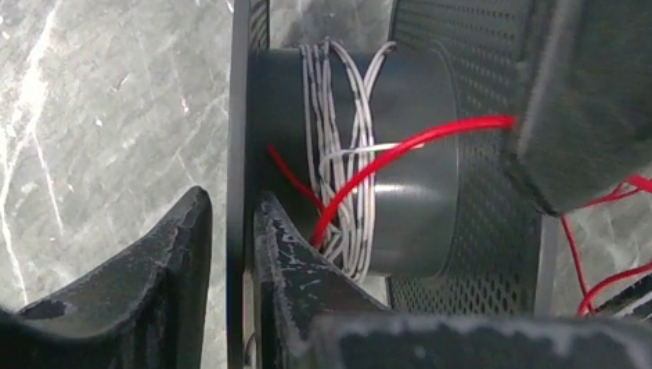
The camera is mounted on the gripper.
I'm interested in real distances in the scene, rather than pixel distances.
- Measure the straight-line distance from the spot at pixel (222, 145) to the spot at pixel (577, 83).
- Around 0.237 m
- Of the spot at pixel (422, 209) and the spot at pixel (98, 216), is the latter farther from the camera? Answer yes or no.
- Yes
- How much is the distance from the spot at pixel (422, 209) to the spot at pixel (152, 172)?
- Around 0.177 m
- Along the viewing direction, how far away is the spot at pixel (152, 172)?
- Around 0.313 m
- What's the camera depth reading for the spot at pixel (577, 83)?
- Around 0.097 m
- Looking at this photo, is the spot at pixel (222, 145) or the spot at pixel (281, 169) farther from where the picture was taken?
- The spot at pixel (222, 145)
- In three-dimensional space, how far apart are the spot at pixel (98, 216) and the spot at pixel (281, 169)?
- Around 0.178 m
